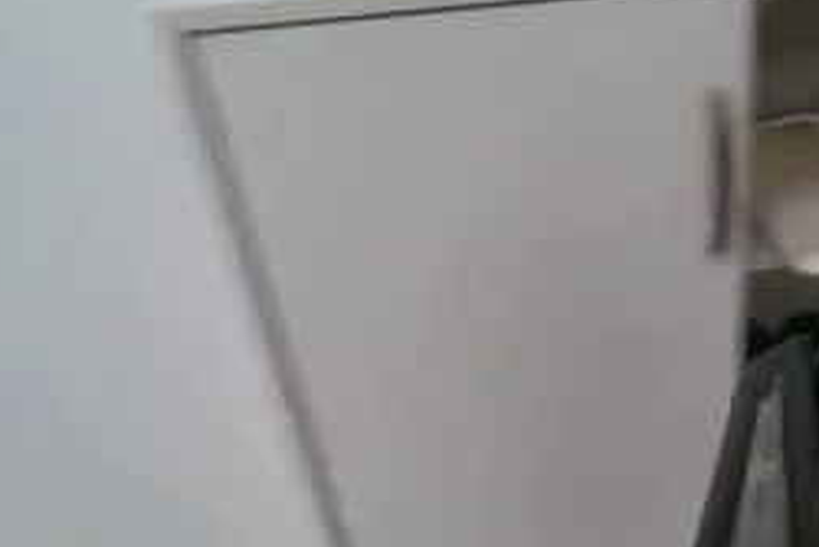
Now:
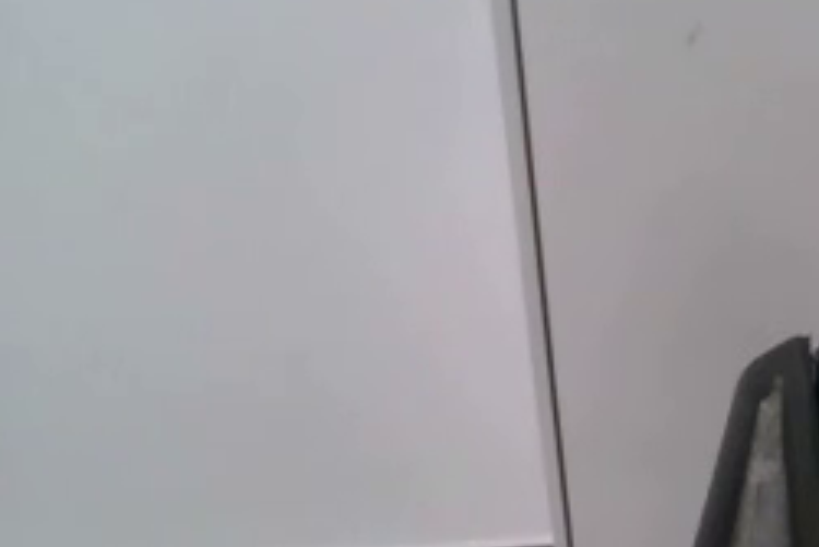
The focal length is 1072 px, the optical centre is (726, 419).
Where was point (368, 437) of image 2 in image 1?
[144, 534]
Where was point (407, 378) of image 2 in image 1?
[179, 466]
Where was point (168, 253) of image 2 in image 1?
out of view
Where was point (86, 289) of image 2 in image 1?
out of view
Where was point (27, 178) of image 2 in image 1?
out of view
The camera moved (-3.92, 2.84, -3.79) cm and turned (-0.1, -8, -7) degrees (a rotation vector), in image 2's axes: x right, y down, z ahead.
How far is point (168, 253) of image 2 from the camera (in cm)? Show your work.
Match in image 1: out of view, so can't triangulate
Estimated depth ~ 91.2 cm
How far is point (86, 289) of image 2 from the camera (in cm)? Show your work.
Match in image 1: out of view, so can't triangulate
Estimated depth ~ 92.6 cm
